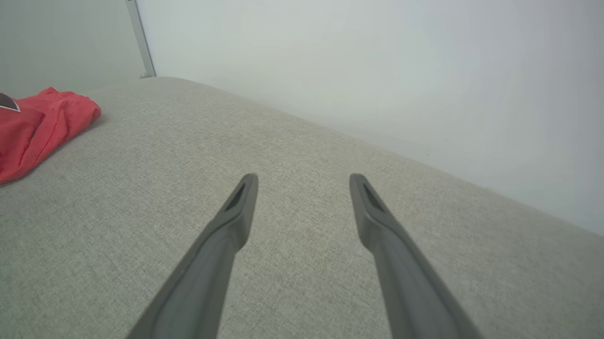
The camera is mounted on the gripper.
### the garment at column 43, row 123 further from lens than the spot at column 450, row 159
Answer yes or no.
No

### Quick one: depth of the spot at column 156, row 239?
About 19.2 centimeters

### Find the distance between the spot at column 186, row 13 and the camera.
About 65.1 centimeters

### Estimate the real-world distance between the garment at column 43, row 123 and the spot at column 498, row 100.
About 66.4 centimeters

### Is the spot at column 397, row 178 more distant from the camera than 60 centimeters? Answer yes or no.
No

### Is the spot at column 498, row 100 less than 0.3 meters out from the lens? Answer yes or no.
No

